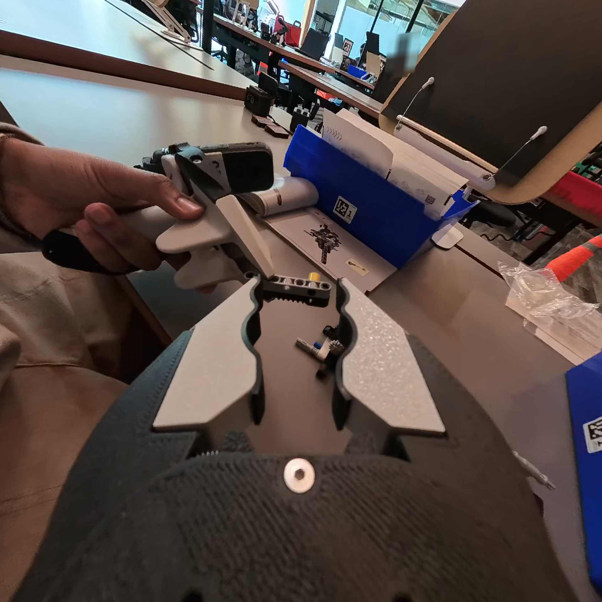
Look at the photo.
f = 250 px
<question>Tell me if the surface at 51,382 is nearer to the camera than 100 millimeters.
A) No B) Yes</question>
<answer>A)</answer>
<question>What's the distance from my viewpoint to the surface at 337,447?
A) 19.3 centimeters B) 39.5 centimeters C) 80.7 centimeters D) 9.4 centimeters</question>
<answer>A)</answer>
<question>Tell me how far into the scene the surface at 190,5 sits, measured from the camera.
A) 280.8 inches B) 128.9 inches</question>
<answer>B)</answer>
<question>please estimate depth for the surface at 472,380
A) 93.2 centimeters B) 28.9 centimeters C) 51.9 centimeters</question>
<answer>B)</answer>
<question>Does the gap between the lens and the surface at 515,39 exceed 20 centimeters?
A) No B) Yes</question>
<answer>B)</answer>
